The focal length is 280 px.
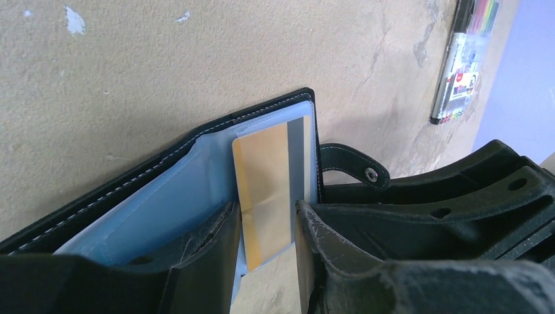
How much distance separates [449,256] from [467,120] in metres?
0.40

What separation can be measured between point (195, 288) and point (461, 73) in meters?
0.37

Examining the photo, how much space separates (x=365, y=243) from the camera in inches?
6.11

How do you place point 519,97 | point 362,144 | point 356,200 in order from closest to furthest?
point 356,200 < point 362,144 < point 519,97

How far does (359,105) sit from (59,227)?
0.635ft

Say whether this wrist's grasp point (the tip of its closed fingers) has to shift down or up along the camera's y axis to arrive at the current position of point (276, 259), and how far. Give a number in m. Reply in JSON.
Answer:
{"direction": "down", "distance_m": 0.047}

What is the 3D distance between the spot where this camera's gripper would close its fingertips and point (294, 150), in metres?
0.04

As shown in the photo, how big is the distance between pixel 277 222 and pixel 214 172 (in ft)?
0.19

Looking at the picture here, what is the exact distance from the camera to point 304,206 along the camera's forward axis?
132 millimetres

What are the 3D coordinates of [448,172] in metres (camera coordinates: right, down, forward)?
(0.103, 0.008, 0.172)

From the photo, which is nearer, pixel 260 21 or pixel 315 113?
pixel 260 21

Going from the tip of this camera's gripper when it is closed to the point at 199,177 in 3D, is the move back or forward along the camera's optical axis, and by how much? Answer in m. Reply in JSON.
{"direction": "back", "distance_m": 0.022}

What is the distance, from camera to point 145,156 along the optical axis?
0.12 meters

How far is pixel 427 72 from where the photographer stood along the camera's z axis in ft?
0.94

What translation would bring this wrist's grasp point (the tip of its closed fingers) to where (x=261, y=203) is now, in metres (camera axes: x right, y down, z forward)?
(-0.003, -0.001, 0.008)

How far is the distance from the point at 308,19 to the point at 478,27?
10.45 inches

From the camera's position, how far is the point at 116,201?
0.11 metres

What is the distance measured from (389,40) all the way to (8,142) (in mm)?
233

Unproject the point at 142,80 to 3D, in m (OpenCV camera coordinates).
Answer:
(-0.053, -0.030, 0.106)

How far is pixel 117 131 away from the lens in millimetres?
105

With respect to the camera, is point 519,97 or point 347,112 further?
point 519,97

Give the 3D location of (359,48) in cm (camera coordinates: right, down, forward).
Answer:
(5.4, -7.8, 19.6)

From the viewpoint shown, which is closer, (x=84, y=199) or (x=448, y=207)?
(x=84, y=199)

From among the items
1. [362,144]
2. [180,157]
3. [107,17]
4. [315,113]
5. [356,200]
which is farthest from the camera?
[362,144]

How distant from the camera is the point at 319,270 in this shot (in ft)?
0.22

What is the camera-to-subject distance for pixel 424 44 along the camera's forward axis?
264 mm

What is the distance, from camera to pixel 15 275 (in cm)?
3.1
